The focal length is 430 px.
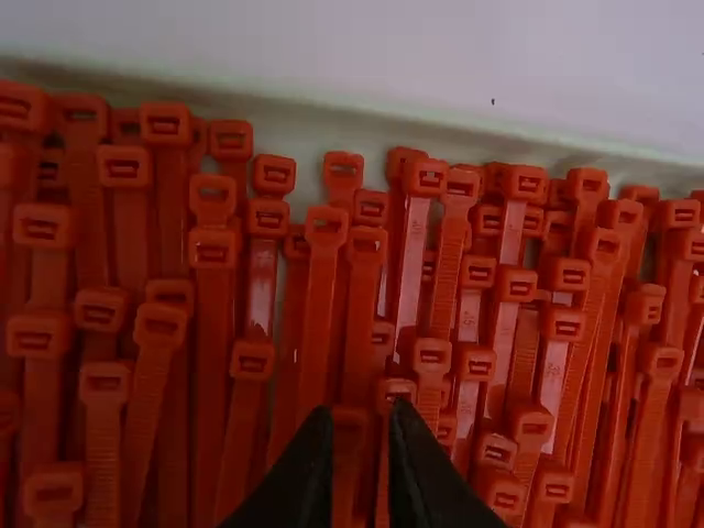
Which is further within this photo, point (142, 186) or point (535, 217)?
point (535, 217)

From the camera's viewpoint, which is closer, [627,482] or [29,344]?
[29,344]

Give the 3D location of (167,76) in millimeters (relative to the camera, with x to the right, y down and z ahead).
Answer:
(-41, -41, 90)

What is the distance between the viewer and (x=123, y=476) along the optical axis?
0.293 ft

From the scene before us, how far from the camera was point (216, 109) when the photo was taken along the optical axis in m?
0.095

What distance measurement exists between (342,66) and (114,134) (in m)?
0.055

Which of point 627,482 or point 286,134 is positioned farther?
point 627,482

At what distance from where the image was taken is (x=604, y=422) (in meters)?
0.120

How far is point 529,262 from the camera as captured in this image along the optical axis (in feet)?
0.383

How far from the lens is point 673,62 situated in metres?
0.133

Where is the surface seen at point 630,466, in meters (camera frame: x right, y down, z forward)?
(0.076, 0.056, 0.121)

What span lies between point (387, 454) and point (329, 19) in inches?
4.20

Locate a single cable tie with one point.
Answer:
(352, 443)

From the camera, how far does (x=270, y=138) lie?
0.100m

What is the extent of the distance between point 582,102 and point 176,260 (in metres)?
0.119

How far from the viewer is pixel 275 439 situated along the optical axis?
0.329ft

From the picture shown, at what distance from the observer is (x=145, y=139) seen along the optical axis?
0.087 m

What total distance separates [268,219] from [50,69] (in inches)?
2.01
